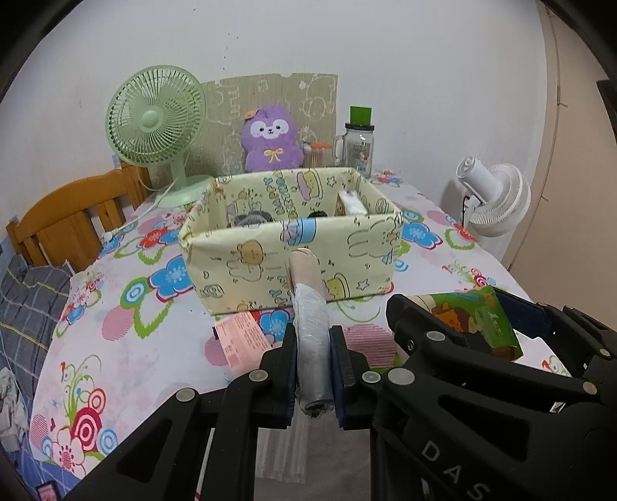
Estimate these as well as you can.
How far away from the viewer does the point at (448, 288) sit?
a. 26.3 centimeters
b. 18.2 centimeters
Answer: a.
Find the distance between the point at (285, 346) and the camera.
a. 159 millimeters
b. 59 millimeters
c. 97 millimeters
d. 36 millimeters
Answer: c.
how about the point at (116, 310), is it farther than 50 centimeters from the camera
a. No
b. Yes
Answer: a.
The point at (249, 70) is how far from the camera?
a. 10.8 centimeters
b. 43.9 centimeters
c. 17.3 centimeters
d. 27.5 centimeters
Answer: b.
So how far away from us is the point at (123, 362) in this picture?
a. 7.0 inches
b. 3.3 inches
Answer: a.
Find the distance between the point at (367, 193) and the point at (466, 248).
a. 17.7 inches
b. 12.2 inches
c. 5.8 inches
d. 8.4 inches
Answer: d.
